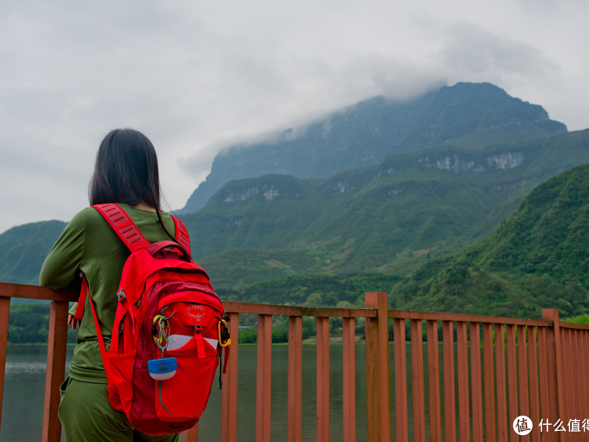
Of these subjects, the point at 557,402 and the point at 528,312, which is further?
the point at 528,312

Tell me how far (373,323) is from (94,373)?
51.3 inches

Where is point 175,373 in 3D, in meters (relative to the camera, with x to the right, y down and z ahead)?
(-0.27, 0.35, 1.18)

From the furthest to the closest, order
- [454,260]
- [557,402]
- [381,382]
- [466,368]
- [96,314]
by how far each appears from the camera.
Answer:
1. [454,260]
2. [557,402]
3. [466,368]
4. [381,382]
5. [96,314]

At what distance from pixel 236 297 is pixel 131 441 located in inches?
2410

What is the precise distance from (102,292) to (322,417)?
3.76ft

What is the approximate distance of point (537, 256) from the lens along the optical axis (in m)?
54.8

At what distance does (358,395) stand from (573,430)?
674 inches

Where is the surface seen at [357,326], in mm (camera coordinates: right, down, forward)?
(4360, 7367, 35981)

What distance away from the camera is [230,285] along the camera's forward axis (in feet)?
252

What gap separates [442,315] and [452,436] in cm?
61

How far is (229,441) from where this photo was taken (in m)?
1.76

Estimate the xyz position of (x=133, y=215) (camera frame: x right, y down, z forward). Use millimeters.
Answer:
(-437, -15, 1386)

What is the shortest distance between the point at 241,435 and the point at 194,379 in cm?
1282

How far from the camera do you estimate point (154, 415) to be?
120 centimetres

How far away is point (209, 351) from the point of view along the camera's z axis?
48.3 inches

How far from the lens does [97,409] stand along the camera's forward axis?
4.09 feet

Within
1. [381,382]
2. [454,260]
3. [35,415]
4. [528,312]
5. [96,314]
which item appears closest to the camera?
[96,314]

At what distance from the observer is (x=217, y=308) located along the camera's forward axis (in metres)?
1.29

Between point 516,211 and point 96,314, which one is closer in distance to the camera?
point 96,314

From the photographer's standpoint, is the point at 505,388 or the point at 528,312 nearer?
the point at 505,388

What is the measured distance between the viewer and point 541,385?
334cm

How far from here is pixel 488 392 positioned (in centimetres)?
278
